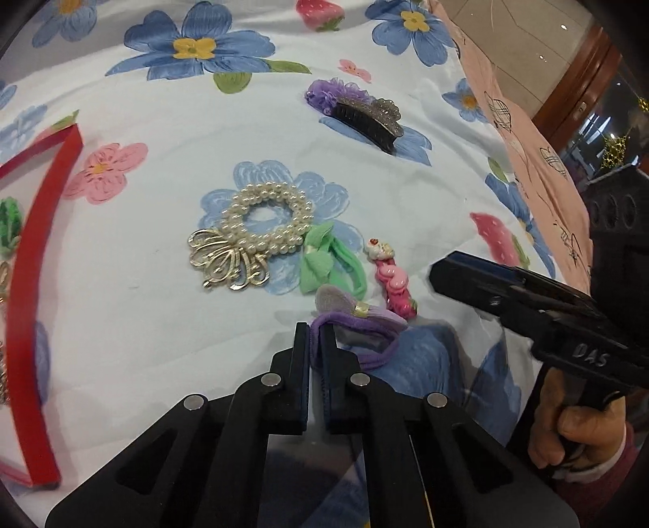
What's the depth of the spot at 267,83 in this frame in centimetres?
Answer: 25.6 centimetres
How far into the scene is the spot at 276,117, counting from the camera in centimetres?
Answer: 22.1 centimetres
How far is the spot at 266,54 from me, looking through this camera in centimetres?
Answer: 31.1 centimetres
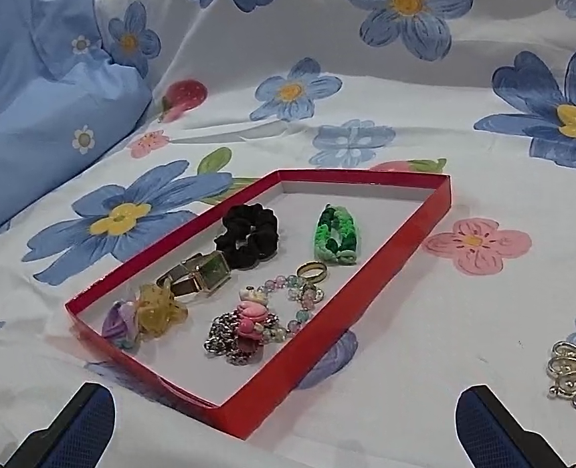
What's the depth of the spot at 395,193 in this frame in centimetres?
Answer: 38.9 centimetres
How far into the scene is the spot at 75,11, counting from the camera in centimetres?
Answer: 76.1 centimetres
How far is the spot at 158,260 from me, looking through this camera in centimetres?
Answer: 37.3 centimetres
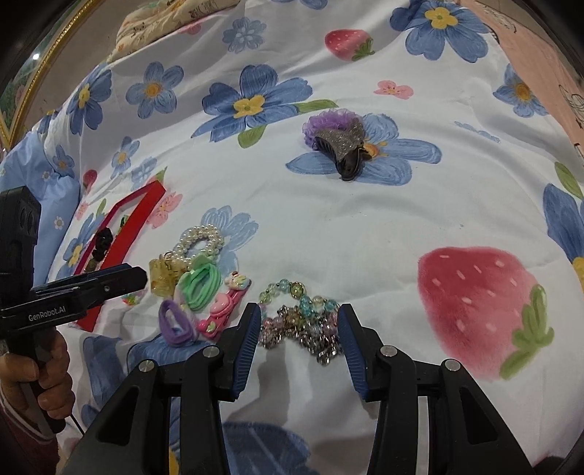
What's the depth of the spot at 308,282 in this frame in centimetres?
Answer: 16.2 centimetres
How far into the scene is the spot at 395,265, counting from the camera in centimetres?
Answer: 14.6 centimetres
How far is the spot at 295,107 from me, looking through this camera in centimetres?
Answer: 36.9 centimetres
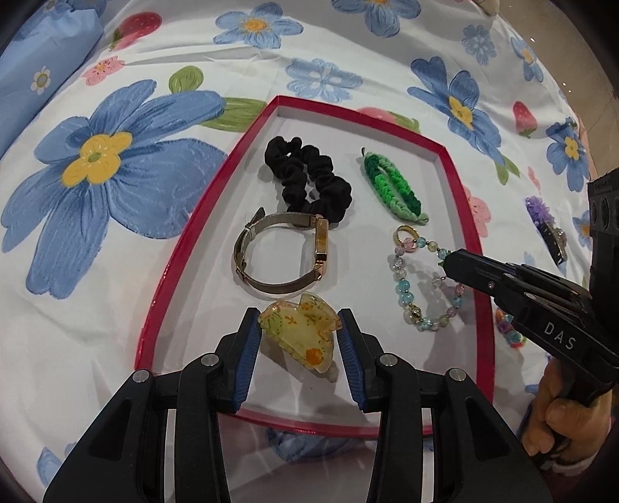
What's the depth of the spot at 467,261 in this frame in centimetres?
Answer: 12.5 centimetres
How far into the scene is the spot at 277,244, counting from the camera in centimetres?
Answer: 16.2 centimetres
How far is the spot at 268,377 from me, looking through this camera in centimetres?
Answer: 11.9 centimetres
